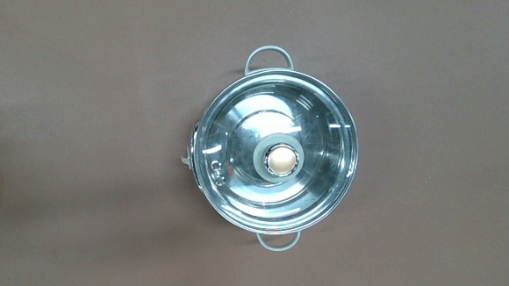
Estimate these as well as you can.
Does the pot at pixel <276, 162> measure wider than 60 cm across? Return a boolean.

False

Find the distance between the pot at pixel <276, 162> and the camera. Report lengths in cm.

44 cm

